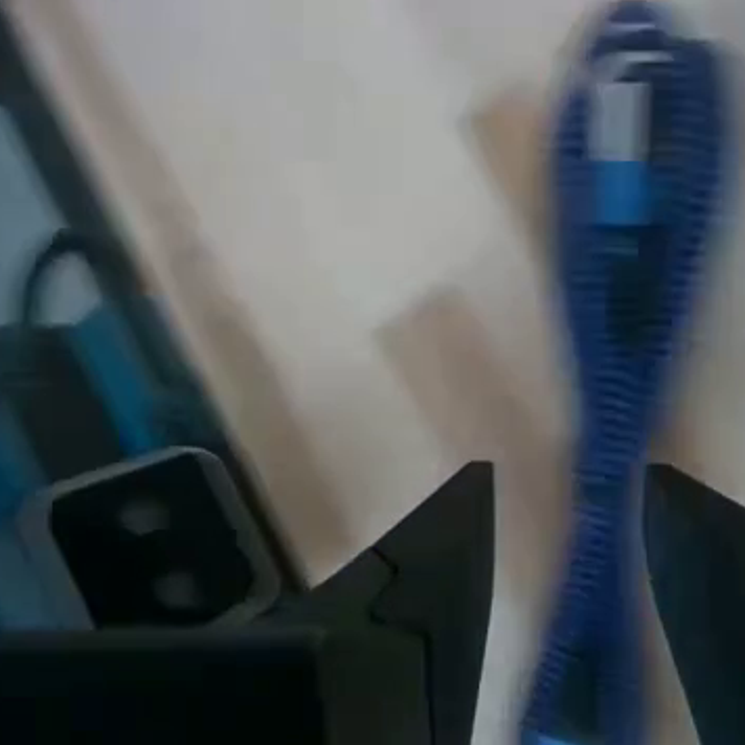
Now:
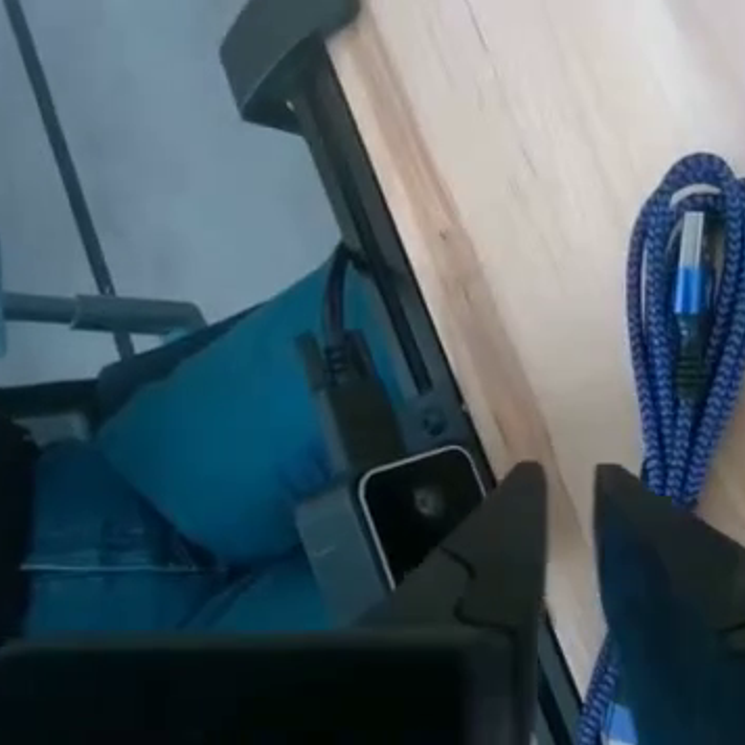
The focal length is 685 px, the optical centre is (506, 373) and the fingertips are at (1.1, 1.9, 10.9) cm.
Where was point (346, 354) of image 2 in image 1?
[39, 355]
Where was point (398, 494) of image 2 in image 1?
[106, 510]
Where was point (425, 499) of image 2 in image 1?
[141, 513]
